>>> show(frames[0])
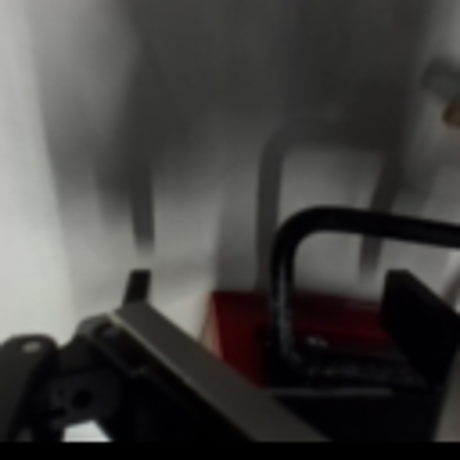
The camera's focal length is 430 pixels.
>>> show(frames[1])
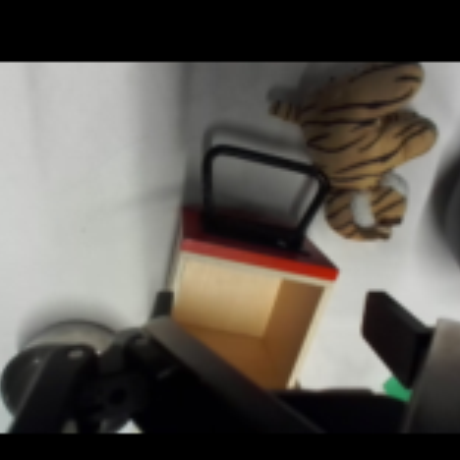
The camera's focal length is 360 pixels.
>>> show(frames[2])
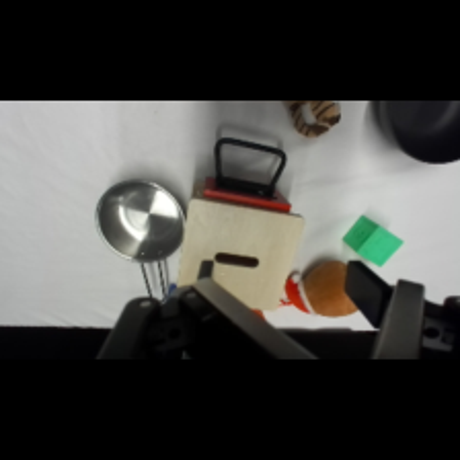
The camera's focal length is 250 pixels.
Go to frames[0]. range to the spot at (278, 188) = 6.6 inches
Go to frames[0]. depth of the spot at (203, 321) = 8.0 inches
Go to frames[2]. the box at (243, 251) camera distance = 13.3 inches
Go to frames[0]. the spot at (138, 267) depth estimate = 7.1 inches
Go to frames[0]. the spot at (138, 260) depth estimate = 7.0 inches
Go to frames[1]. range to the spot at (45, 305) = 13.8 inches
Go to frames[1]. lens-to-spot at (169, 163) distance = 12.2 inches
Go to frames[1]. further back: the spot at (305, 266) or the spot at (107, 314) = The spot at (107, 314)
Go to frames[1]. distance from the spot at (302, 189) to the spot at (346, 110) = 3.5 inches
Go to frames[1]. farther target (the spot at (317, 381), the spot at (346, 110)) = The spot at (317, 381)
